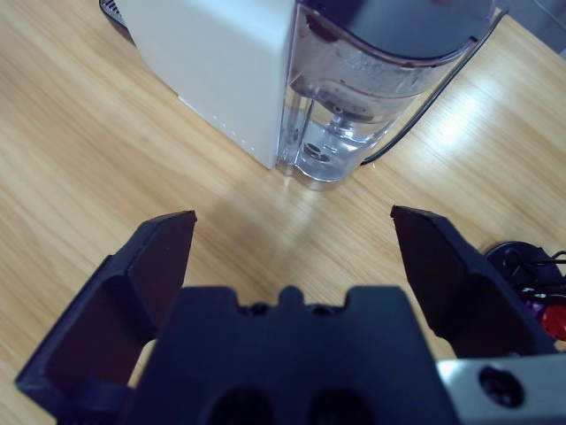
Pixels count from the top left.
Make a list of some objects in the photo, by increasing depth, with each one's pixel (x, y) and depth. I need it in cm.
white coffee machine: [308, 88]; 14.7 cm
black device with red button: [534, 274]; 26.1 cm
black cable: [444, 83]; 31.4 cm

